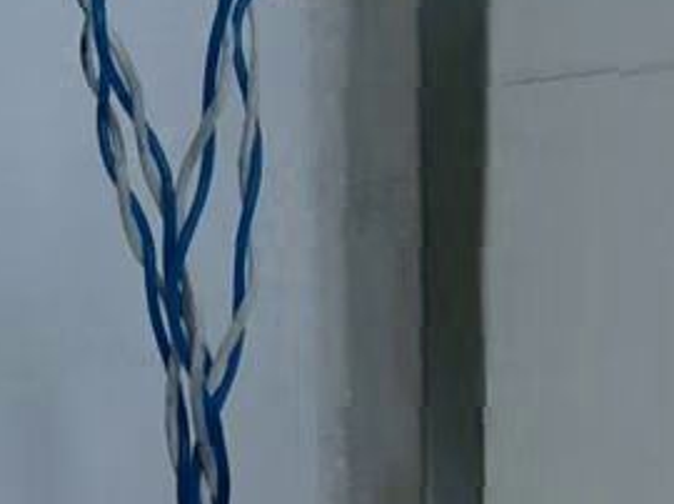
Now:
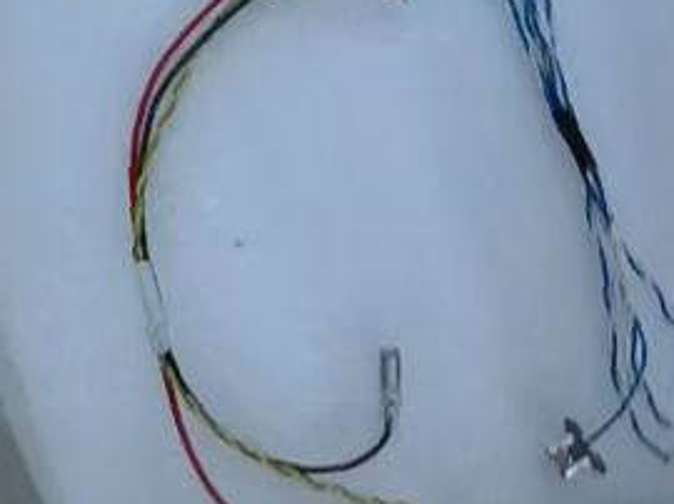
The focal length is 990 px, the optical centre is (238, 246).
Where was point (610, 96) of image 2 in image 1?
[80, 442]
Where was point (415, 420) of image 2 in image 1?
out of view
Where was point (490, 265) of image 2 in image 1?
out of view
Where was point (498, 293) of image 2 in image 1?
out of view
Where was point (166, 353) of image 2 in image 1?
out of view
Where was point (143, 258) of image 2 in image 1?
out of view
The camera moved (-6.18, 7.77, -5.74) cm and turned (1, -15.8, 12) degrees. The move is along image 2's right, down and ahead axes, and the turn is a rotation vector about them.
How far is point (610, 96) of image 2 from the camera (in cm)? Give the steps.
In image 1: (80, 442)
Lens distortion: small
With the camera's turn undone = (80, 442) rotated by (-1, 15.8, -12) degrees = (399, 460)
Shift in y = 460 − 96 = 364 px
Pixels from centre = 460 − 246 = 214 px
Depth = (focal length × move down − pixels from centre × move ahead) ÷ shift = (990 × 7.77 − 214 × (-5.74)) ÷ 364 = (7692.3 − (-1228.36)) ÷ 364 = 8920.66 ÷ 364 = 24.5 cm
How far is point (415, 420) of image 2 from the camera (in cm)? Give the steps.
In image 1: out of view, so can't triangulate
Depth by eye ≈ 25.8 cm
